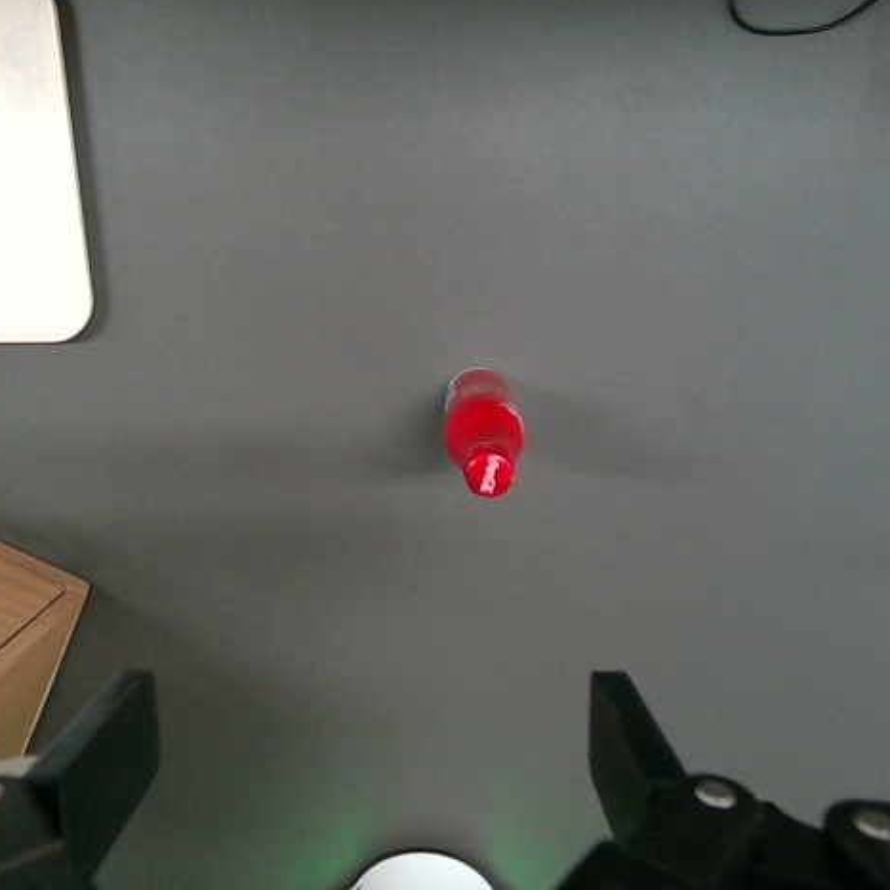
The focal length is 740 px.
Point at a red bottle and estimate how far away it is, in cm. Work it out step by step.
Position in the image: (485, 433)
Edges: (445, 432), (523, 432)
Size in pixels = 523 - 445 = 78 px
Real size ≈ 5.0 cm
Distance = focal length × real size / size in pixels = 740 × 5.0 / 78 = 47.4 cm
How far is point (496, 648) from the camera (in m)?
0.649
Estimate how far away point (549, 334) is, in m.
0.574
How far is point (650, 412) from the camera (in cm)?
58.7
